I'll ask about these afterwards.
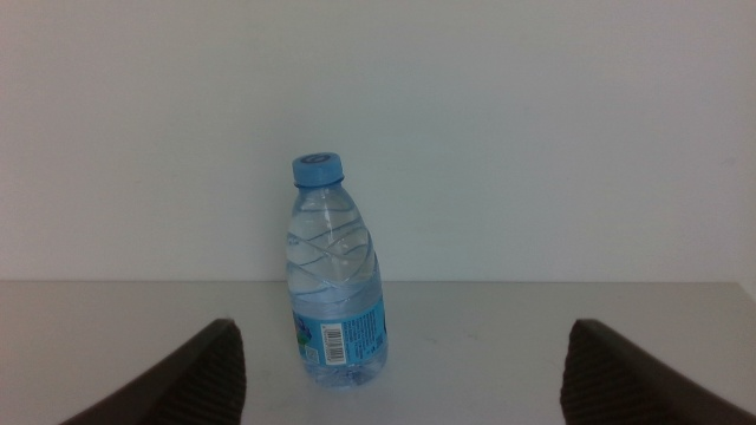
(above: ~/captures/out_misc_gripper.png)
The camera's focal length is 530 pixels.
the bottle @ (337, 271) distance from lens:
37 cm.
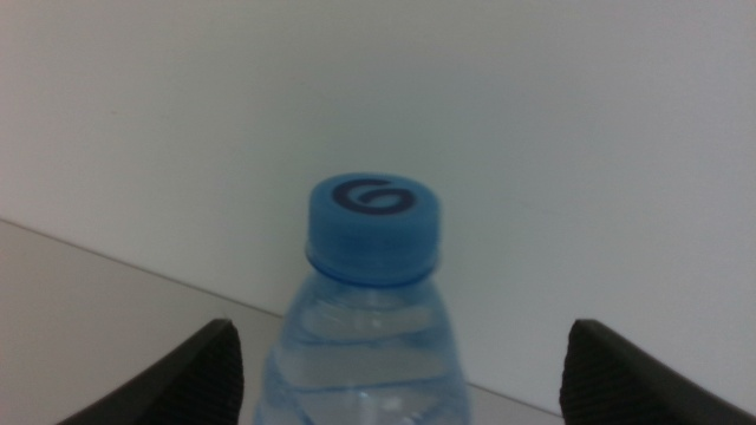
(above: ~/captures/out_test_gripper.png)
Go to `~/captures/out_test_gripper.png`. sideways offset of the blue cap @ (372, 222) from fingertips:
Left by 1 cm.
